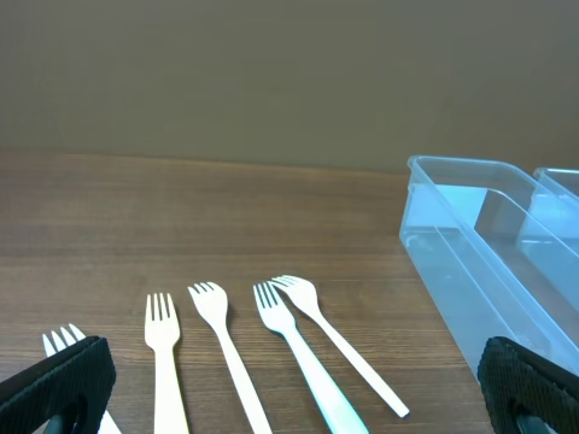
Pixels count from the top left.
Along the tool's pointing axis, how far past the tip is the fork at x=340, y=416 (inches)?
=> Close to 4.1 in.
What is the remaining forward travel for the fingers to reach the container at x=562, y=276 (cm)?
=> 27.4 cm from the fingertips.
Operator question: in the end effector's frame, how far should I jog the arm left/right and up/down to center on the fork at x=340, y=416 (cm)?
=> Move the gripper 2.7 cm right and 16.1 cm down.
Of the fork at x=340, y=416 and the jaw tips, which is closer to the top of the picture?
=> The jaw tips are closer to the top edge than the fork at x=340, y=416.
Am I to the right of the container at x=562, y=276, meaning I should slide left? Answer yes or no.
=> no
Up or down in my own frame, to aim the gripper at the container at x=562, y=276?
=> It's down in the gripper's frame.
